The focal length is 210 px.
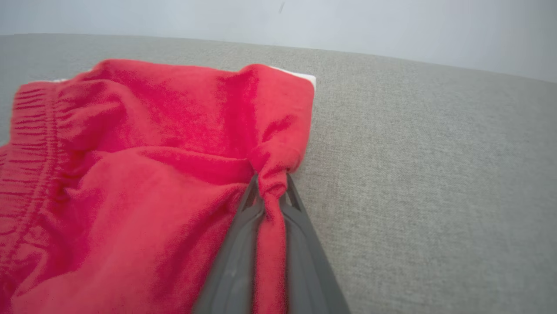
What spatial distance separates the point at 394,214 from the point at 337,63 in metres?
0.182

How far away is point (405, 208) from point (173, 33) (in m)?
0.529

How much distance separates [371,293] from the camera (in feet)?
0.324

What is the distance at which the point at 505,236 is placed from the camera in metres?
0.113

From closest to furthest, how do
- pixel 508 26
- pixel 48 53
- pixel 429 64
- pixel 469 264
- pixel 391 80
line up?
pixel 469 264
pixel 391 80
pixel 429 64
pixel 48 53
pixel 508 26

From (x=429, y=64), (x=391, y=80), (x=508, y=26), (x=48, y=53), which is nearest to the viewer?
(x=391, y=80)

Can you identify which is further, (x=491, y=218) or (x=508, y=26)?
(x=508, y=26)

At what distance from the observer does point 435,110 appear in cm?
17.6

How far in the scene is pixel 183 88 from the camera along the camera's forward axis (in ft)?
0.493

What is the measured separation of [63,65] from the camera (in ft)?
0.758

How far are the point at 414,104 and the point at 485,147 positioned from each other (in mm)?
61

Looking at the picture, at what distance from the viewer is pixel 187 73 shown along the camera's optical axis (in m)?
0.153

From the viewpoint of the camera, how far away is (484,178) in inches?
5.33

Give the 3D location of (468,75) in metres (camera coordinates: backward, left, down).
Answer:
(-0.220, -0.202, -0.104)

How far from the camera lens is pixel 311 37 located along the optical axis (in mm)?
389

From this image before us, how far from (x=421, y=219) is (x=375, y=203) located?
26mm

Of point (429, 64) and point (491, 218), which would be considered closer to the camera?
point (491, 218)

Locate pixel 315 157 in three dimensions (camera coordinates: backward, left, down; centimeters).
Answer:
(-14.5, -2.4, -1.1)

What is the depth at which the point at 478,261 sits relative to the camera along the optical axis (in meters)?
0.106

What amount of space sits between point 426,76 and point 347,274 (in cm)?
22.3

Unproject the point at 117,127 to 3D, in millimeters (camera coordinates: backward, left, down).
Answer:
(-147, 114, -32)

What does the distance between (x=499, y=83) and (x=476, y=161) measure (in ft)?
0.467

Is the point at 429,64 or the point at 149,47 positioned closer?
the point at 429,64
